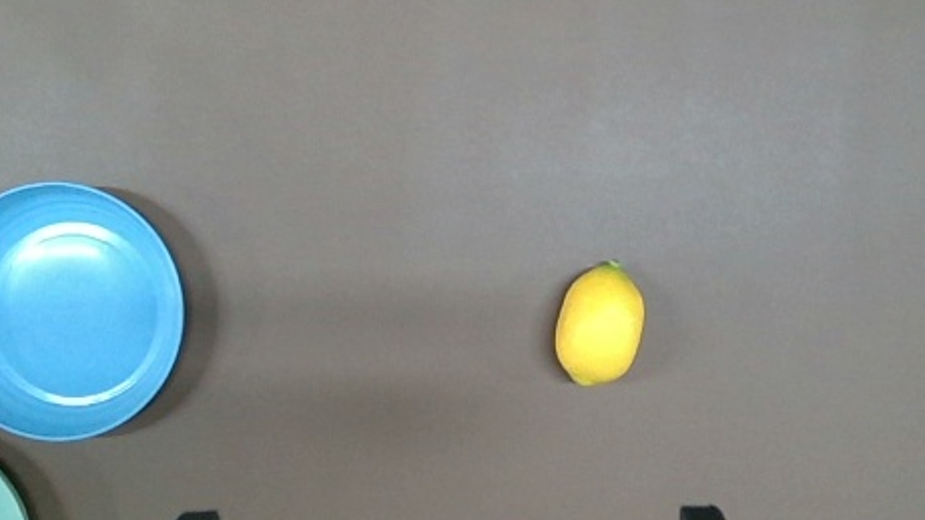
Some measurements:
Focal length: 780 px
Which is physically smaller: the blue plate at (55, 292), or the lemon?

lemon

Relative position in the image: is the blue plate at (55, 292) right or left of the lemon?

left

